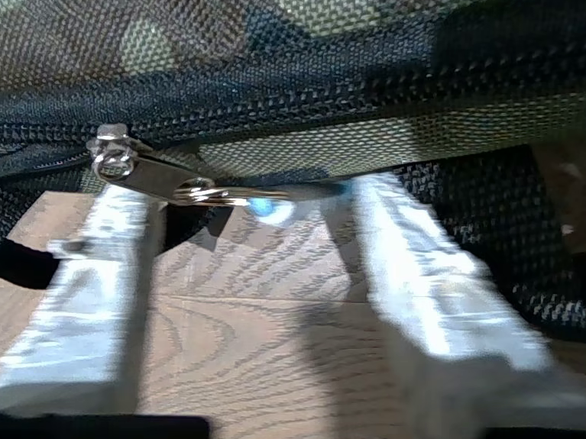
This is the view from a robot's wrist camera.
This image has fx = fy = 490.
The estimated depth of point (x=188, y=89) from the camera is 8 cm.
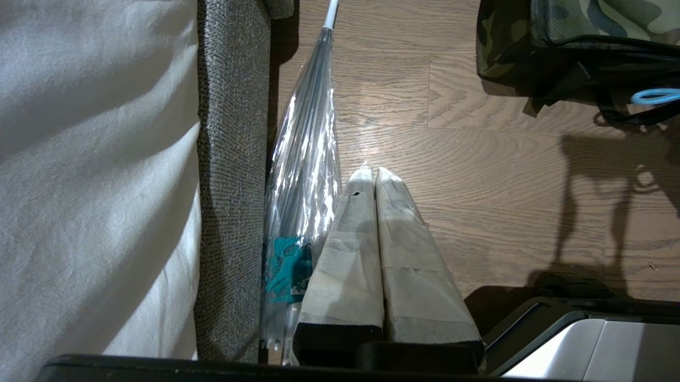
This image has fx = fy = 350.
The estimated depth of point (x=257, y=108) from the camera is 43 cm.
